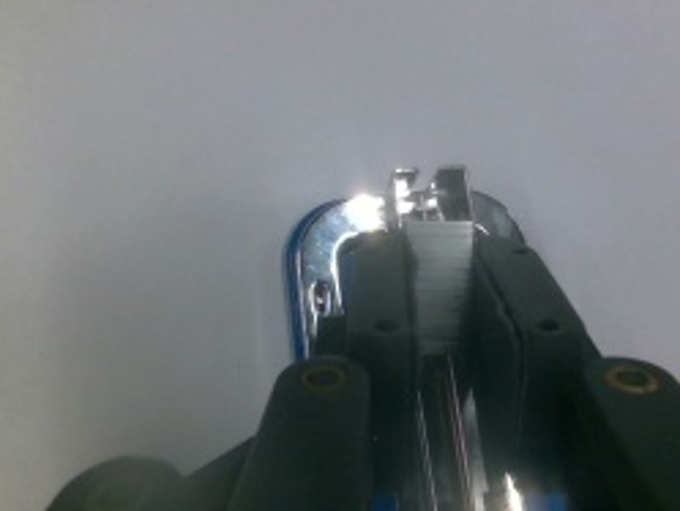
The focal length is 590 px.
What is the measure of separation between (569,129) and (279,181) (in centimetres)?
8.1

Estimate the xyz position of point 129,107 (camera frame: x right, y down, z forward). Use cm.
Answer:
(-5.4, -3.8, 15.6)

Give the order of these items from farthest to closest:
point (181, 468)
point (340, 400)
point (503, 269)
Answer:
point (181, 468)
point (503, 269)
point (340, 400)

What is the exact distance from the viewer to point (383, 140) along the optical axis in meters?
0.157

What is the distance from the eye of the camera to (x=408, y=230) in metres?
0.096

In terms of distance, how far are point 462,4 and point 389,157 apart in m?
0.054

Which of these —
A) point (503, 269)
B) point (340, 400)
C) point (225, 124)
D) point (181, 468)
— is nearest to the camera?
point (340, 400)

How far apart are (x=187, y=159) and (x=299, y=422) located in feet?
0.342

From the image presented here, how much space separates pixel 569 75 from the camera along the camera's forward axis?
16.4cm

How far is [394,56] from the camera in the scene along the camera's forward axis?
163 mm

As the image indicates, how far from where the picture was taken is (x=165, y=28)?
0.163 metres

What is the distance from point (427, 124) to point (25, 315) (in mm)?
109

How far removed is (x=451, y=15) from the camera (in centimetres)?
16.8

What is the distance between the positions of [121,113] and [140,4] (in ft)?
0.109

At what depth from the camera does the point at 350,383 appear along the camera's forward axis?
0.069 meters

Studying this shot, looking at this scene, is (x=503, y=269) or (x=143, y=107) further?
(x=143, y=107)

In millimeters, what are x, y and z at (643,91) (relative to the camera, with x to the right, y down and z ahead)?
(88, -47, 164)

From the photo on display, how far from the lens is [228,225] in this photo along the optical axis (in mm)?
149

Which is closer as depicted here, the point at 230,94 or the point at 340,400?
the point at 340,400

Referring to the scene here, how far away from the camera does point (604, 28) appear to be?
0.554 feet

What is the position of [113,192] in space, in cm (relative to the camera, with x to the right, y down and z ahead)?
(-5.5, -1.6, 15.0)

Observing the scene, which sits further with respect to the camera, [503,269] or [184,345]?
[184,345]

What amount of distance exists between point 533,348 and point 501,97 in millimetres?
107
